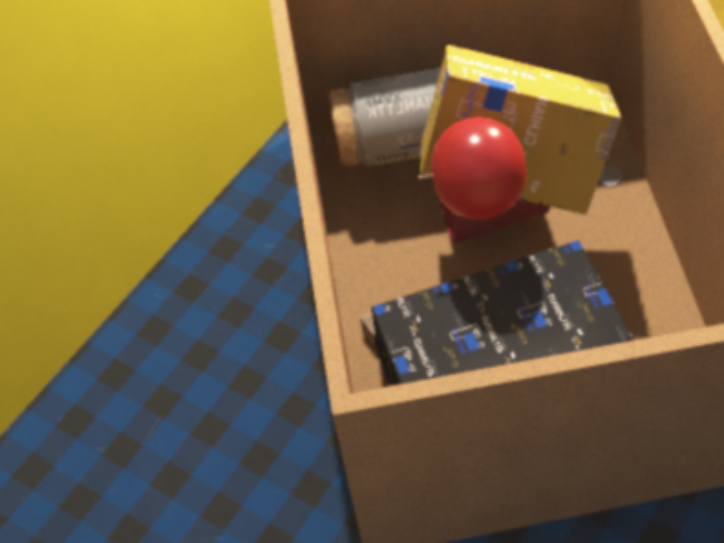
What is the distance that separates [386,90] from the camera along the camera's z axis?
0.86m

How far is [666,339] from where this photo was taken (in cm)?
58.3

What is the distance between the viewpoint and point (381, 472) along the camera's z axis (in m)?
0.65

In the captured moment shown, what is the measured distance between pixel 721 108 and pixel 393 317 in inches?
10.60

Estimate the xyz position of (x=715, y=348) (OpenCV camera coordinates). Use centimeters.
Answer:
(19.5, 4.3, 58.6)

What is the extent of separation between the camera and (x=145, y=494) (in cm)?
79.9

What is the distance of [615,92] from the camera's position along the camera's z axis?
0.96 metres

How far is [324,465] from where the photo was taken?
799 mm

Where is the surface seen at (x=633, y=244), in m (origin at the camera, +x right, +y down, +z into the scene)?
(0.225, -0.022, 0.881)

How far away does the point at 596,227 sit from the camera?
893 mm

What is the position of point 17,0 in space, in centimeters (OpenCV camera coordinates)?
(-32.9, -25.9, 104.8)

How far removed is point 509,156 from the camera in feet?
2.34

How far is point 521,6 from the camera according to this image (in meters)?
0.88
